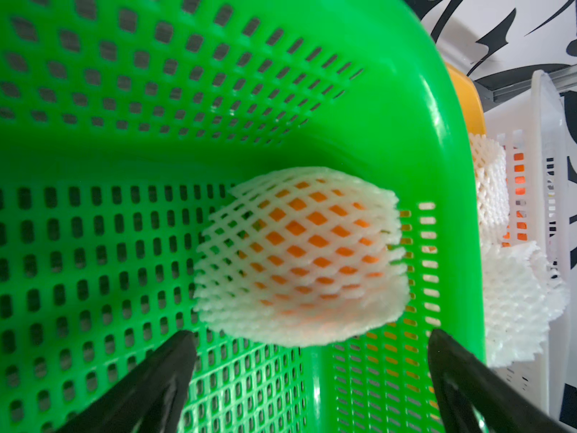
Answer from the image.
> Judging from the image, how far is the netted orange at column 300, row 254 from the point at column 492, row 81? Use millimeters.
Somewhere around 601 millimeters.
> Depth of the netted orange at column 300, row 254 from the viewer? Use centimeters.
Estimated at 10.4 centimeters.
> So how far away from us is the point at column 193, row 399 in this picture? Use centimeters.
Approximately 12.6 centimeters.
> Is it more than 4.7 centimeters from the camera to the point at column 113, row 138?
Yes
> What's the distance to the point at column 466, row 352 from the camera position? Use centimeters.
7.6 centimeters or so.
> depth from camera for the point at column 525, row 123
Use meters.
0.205 meters.
